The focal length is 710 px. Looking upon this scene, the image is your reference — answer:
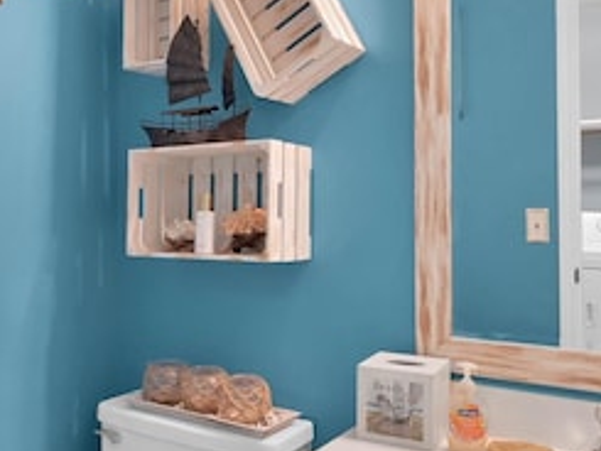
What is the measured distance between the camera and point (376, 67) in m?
1.61

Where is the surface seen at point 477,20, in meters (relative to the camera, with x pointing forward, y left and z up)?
(1.49, -0.35, 0.41)

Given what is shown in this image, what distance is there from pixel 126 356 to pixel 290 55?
94 centimetres

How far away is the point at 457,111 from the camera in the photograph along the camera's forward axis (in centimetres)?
151

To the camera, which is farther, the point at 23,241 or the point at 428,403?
the point at 23,241

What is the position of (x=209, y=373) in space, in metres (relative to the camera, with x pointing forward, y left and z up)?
(1.68, 0.22, -0.35)

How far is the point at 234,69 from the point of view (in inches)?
69.4

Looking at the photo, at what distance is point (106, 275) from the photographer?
195 cm

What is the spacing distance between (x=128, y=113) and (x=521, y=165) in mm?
1033

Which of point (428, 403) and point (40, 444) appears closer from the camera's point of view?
point (428, 403)

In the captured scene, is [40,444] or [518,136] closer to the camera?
[518,136]

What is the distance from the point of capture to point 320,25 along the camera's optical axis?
5.23ft

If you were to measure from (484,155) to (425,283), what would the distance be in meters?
0.29

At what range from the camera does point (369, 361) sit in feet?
4.81

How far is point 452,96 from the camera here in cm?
151

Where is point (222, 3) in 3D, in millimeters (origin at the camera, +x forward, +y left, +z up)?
(1650, 191, 521)

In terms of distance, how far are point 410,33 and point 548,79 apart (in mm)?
302

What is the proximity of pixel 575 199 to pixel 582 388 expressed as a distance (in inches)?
13.9

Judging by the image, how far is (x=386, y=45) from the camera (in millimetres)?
1595

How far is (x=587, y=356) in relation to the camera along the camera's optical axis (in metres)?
1.39

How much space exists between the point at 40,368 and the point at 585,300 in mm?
1246
